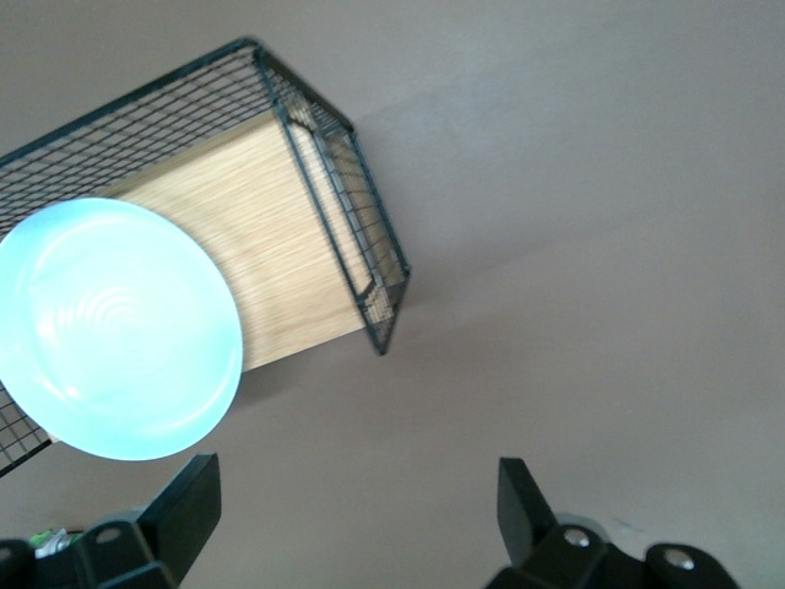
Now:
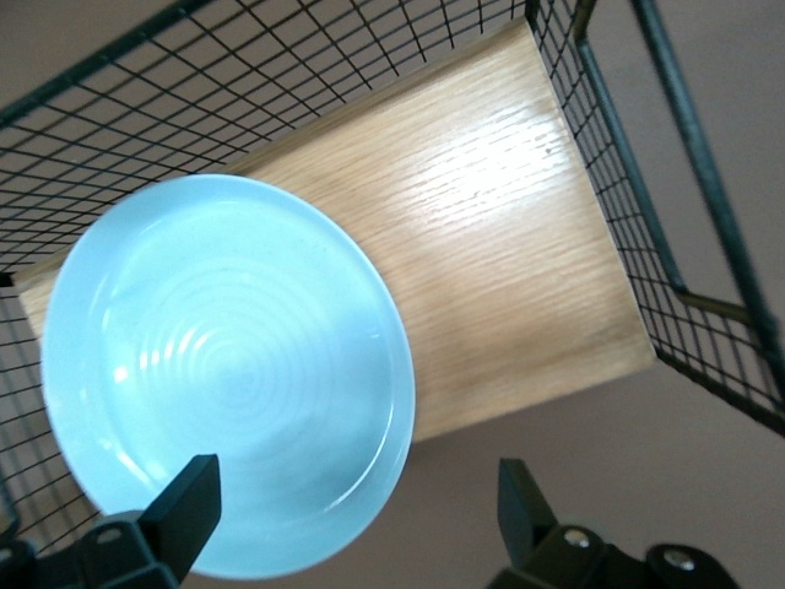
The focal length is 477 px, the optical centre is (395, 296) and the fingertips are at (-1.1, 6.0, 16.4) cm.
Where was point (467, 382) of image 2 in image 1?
[281, 330]
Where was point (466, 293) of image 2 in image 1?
[276, 274]
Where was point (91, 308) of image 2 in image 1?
[17, 287]
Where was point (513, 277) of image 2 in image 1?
[304, 264]
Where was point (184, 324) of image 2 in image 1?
[89, 296]
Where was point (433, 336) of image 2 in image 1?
[258, 301]
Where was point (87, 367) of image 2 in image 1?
[18, 327]
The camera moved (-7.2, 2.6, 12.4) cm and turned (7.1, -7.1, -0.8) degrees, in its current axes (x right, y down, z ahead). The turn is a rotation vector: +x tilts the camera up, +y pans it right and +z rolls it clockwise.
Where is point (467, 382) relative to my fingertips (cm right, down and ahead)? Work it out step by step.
Same point in image 1: (281, 330)
Lens distortion: small
With the camera's turn undone = (281, 330) rotated by (-7.1, 7.1, 0.8) degrees = (340, 388)
Parallax in x = 340 - 467 = -127 px
Pixels from centre = 340 - 395 = -55 px
Depth = (focal length × move right - pixels from centre × move ahead) / parallax = (477 × (-7.2) - (-55) × 12.4) / (-127) = (-3434.4 - (-682)) / (-127) = -2752.4 / (-127) = 21.7 cm
Right of the camera = (x - centre x) × depth / focal length = (467 - 395) × 21.7 / 477 = 3.3 cm
Down from the camera = (y - centre y) × depth / focal length = (382 - 296) × 21.7 / 477 = 3.9 cm
From the fingertips = (right, down, depth) - fingertips = (3.3, 3.9, 21.7) - (-1.1, 6.0, 16.4) = (4.4, -2.1, 5.3) cm
Between the fingers? no
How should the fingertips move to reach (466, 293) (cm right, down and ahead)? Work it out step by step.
Same point in image 1: (276, 274)
Lens distortion: small
With the camera's turn undone = (276, 274) rotated by (-7.1, 7.1, 0.8) degrees = (337, 332)
Parallax in x = 337 - 466 = -129 px
Pixels from centre = 337 - 395 = -58 px
Depth = (focal length × move right - pixels from centre × move ahead) / parallax = (477 × (-7.2) - (-58) × 12.4) / (-129) = (-3434.4 - (-719.2)) / (-129) = -2715.2 / (-129) = 21.0 cm
Right of the camera = (x - centre x) × depth / focal length = (466 - 395) × 21.0 / 477 = 3.1 cm
Down from the camera = (y - centre y) × depth / focal length = (293 - 296) × 21.0 / 477 = -0.1 cm
From the fingertips = (right, down, depth) - fingertips = (3.1, -0.1, 21.0) - (-1.1, 6.0, 16.4) = (4.2, -6.1, 4.6) cm
Between the fingers? no
